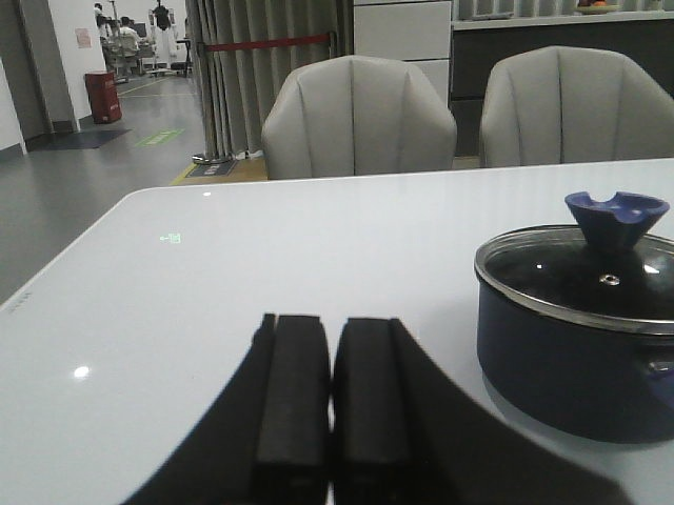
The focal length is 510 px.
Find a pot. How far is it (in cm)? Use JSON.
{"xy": [576, 321], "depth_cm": 30.0}
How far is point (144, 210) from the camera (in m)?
0.78
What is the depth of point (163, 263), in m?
0.61
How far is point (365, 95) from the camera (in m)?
1.33
